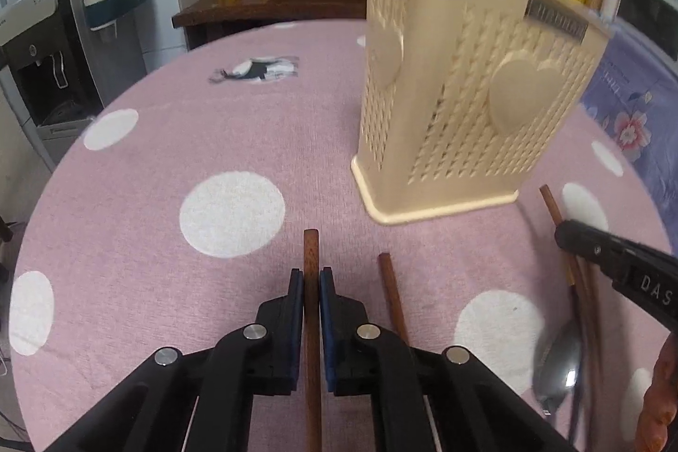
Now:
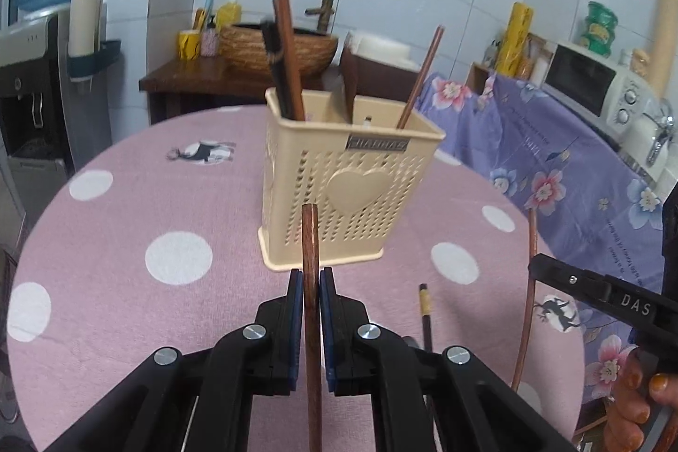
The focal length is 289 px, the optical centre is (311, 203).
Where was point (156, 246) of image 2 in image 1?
[197, 196]
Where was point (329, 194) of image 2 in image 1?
[490, 95]
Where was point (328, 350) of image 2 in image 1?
on the gripper
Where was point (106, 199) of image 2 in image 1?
[128, 142]
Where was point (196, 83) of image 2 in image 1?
[240, 9]
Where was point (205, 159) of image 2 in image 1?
[262, 77]
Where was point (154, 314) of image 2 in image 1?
[195, 309]
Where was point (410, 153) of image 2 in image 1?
[584, 47]
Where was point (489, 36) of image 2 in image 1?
out of view
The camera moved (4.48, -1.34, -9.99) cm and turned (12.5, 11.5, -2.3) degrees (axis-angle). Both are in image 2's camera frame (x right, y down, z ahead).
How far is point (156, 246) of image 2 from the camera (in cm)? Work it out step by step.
In image 1: (197, 196)
Lens distortion: too large to triangulate
Estimated depth ≈ 26.7 cm
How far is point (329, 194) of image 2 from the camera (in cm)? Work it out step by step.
In image 1: (490, 95)
Lens distortion: too large to triangulate
Estimated depth ≈ 22.6 cm
